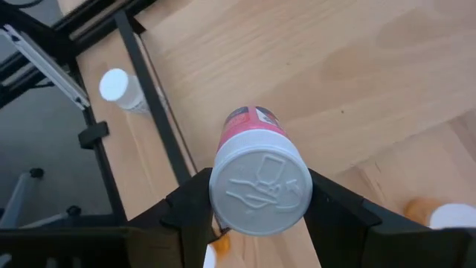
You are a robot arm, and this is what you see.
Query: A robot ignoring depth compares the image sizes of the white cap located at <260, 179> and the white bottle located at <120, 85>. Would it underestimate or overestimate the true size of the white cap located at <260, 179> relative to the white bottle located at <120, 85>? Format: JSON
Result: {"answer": "overestimate"}
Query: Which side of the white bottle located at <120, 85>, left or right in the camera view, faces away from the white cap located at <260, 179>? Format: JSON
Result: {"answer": "left"}
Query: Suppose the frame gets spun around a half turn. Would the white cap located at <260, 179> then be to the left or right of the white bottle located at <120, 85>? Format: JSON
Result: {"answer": "left"}
